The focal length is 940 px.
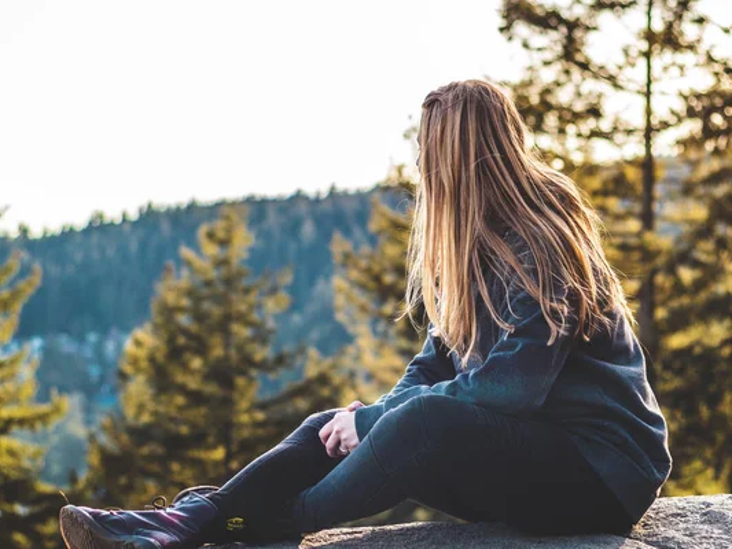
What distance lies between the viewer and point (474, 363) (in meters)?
2.58

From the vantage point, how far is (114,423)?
21.6 m

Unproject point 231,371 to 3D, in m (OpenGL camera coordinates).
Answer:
(-2.49, -1.79, -17.45)

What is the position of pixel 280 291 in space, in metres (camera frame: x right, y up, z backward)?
(-1.77, -0.36, -19.55)

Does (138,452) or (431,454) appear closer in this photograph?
(431,454)

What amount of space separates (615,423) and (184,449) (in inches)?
609

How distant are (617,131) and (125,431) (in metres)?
10.6

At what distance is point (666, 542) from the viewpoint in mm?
2794

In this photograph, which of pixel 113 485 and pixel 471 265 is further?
pixel 113 485

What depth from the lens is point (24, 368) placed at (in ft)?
59.0

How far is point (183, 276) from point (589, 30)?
10350 mm

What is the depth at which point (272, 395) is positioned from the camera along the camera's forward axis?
59.4 ft

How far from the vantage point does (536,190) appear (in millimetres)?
2588

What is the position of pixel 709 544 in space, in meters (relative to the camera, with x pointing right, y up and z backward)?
(1.02, -0.80, -2.80)

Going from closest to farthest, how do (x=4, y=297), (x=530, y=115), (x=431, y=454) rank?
(x=431, y=454), (x=530, y=115), (x=4, y=297)

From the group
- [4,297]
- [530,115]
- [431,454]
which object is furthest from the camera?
[4,297]

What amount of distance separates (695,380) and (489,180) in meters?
10.9

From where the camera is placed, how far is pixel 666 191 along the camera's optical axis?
1293 centimetres

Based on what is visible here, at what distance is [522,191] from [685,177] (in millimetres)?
11226

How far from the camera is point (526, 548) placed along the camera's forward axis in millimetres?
2614

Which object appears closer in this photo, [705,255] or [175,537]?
[175,537]

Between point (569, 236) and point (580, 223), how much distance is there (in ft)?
0.45

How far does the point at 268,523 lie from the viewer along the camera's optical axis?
109 inches
